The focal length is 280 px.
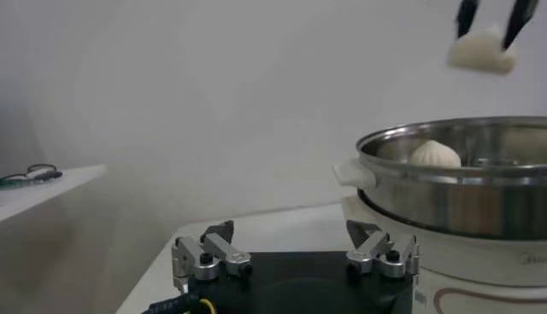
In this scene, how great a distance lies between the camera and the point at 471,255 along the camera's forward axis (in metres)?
0.282

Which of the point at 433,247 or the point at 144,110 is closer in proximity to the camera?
the point at 433,247

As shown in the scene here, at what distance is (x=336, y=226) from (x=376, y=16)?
1.615 ft

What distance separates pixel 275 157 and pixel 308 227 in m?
0.197

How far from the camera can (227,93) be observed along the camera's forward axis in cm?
69.3

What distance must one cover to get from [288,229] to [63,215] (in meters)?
0.637

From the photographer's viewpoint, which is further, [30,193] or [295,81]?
[295,81]

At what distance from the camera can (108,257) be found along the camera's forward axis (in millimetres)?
811

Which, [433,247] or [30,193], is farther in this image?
[30,193]

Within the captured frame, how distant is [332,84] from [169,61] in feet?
1.311

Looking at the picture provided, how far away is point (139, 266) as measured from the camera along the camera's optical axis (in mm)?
818

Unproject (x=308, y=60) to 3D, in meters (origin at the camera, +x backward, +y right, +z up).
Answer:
(-0.671, 0.078, 0.238)

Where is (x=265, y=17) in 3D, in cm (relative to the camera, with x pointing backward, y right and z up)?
(-64.9, -2.5, 33.0)

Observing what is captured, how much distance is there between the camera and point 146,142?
0.725 m

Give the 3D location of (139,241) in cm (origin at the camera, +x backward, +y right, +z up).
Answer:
(-79.7, -39.0, -23.2)

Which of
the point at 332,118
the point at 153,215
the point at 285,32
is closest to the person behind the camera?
the point at 285,32

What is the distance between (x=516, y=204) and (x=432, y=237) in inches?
3.19

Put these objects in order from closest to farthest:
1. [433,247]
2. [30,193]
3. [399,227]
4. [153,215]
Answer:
[433,247]
[399,227]
[30,193]
[153,215]

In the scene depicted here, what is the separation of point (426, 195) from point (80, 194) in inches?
33.09

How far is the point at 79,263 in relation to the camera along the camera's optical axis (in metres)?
0.818

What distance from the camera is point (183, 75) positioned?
0.682m

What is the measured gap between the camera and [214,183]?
2.463ft

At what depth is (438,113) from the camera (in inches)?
27.40
